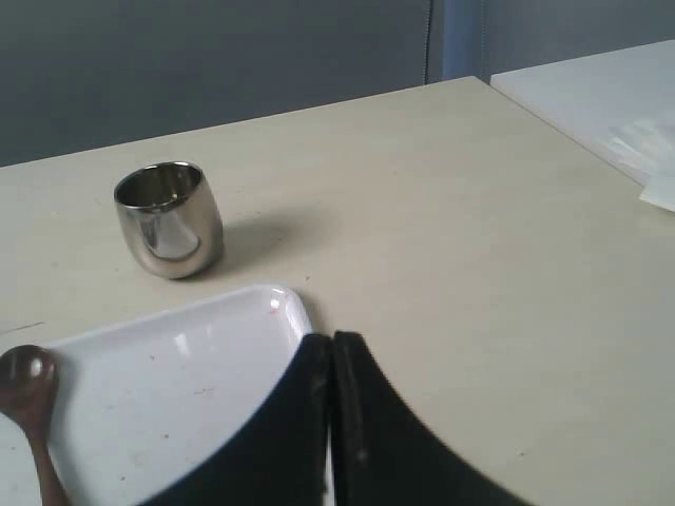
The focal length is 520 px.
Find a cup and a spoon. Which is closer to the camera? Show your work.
Cup: pixel (170, 220), depth ~ 37.2 cm
Spoon: pixel (31, 405), depth ~ 31.8 cm
Comparison: 31.8 < 37.2
Answer: spoon
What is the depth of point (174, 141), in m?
0.62
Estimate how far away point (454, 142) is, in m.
0.54
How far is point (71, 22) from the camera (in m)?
0.67
